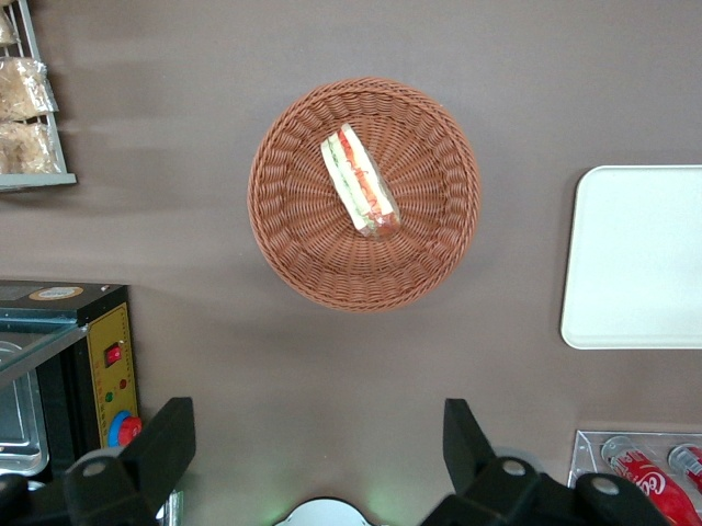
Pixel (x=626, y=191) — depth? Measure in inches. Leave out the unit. 22.8
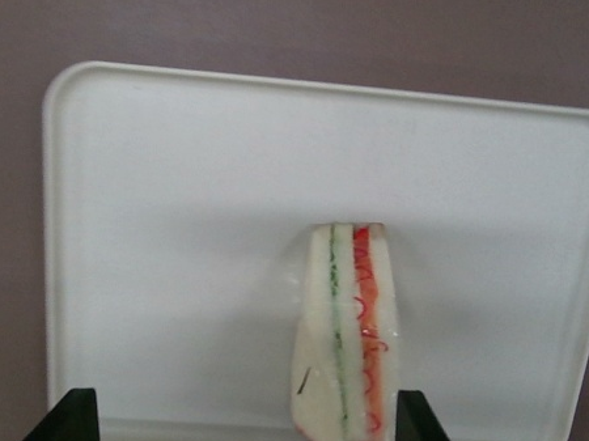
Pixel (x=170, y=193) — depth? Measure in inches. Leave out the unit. 13.0
